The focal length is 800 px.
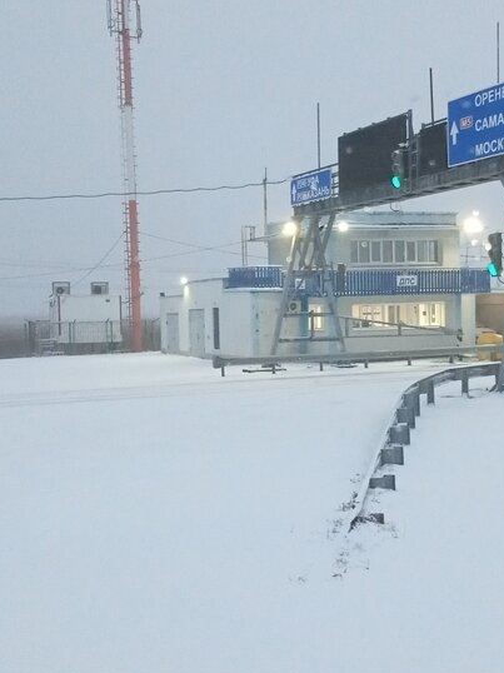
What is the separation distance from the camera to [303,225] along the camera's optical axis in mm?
30059

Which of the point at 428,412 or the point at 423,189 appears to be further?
the point at 423,189

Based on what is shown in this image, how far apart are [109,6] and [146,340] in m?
20.1

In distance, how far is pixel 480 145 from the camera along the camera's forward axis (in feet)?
61.6

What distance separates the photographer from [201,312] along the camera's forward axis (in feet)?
127

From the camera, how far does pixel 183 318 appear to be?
41.1 metres

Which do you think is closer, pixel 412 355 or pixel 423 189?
pixel 423 189

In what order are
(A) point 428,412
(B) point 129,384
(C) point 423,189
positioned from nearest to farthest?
(A) point 428,412
(C) point 423,189
(B) point 129,384

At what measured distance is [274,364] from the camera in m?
28.5

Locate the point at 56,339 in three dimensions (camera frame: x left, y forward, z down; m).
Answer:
(10.97, 46.65, 0.18)

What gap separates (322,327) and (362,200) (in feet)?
42.8

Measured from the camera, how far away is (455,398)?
19.1 meters

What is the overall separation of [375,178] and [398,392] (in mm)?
6639

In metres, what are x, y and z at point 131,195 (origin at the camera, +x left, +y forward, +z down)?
(6.44, 44.32, -7.65)

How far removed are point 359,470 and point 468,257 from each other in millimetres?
32097

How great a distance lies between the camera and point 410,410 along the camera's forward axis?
46.9 ft

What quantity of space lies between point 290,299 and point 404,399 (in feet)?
65.2

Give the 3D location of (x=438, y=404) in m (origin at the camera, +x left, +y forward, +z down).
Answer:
(-4.23, 17.89, 1.54)

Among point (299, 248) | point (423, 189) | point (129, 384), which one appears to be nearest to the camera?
point (423, 189)

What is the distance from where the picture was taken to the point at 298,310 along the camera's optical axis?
34736 millimetres

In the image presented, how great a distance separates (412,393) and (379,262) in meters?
25.4

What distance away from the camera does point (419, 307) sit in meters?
37.8

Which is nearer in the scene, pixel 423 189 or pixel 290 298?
pixel 423 189
